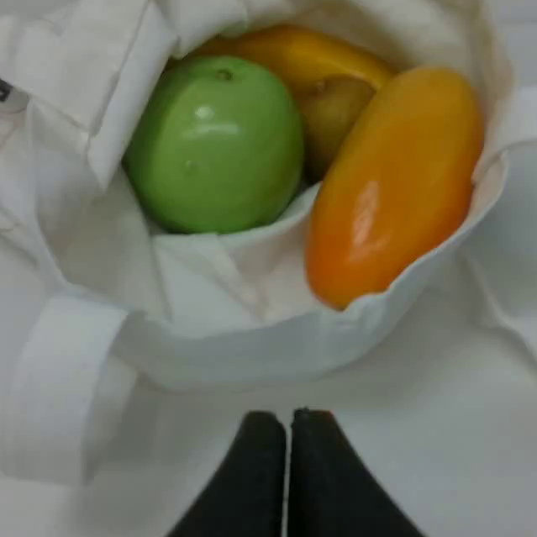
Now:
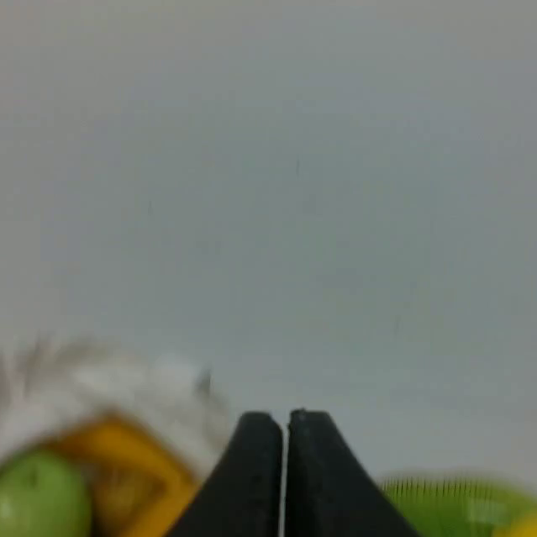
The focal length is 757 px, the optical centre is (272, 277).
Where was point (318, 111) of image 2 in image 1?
out of view
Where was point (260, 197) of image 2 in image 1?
out of view
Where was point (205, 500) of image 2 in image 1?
on the gripper
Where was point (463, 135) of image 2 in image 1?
out of view
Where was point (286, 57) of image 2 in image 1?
out of view
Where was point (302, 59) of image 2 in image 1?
out of view
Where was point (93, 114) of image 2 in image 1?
out of view
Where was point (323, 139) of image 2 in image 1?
out of view
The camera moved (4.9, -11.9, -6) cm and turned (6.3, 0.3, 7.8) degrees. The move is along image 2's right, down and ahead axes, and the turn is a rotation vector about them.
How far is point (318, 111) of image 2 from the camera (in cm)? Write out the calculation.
In image 1: out of view, so can't triangulate
Estimated depth ≈ 53.9 cm
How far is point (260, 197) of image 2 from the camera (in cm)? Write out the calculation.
In image 1: out of view, so can't triangulate
Estimated depth ≈ 56.8 cm
